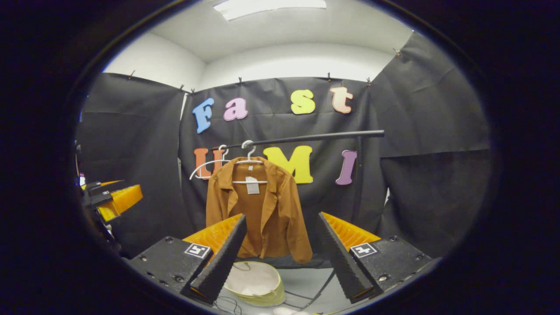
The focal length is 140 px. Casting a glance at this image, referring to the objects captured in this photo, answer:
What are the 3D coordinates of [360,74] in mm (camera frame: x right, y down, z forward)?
(972, -1190, 1188)

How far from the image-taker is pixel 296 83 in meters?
1.060

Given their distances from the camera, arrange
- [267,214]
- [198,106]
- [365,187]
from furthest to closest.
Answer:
[198,106] → [365,187] → [267,214]

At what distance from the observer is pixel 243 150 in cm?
103.8

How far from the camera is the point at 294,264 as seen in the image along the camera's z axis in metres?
0.969

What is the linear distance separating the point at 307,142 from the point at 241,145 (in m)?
0.549

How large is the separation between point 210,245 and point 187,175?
1305 mm

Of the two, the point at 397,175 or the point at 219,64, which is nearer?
the point at 397,175

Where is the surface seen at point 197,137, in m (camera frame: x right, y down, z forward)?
(-0.777, -0.244, 1.124)

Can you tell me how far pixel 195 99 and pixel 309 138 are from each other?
4.638 feet

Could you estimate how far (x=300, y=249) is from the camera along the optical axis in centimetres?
54.6

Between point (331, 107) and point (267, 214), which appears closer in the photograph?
point (267, 214)

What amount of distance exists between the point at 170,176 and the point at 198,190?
299 mm

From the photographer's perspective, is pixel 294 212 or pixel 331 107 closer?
pixel 294 212

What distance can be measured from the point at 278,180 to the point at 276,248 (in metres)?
0.412

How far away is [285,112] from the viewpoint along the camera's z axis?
3.487 feet

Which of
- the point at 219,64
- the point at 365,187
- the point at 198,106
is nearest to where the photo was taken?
the point at 365,187

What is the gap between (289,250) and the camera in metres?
0.601

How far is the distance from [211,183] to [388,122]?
1.163 metres

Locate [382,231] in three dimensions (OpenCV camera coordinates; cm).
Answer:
(76.1, 60.0, 71.8)

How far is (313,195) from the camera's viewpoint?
0.977 metres

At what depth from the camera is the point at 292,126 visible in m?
1.044

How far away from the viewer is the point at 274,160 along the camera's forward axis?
3.322 ft
